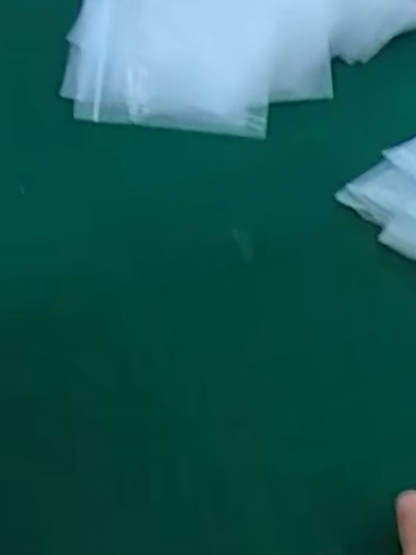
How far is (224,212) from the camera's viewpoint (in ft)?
1.62

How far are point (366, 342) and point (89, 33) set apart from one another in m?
0.27

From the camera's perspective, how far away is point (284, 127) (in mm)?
471

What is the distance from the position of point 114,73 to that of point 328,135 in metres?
0.15

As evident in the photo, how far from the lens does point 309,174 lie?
48.7 cm

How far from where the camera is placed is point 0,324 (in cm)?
57.2

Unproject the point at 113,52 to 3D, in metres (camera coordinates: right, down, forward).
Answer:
(-0.061, -0.144, 0.483)

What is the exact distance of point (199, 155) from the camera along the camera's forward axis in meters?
0.48

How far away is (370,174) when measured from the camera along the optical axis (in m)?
0.45

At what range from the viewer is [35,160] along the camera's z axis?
560 mm

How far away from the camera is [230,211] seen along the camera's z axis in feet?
1.62

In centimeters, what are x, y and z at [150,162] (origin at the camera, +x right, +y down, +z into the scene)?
(-3.7, -7.4, 48.1)

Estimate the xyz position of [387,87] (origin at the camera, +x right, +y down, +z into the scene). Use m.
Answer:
(0.119, -0.125, 0.496)

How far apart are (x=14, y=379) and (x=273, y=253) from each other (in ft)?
0.77

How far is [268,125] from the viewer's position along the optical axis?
18.49 inches

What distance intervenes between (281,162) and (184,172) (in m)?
0.06
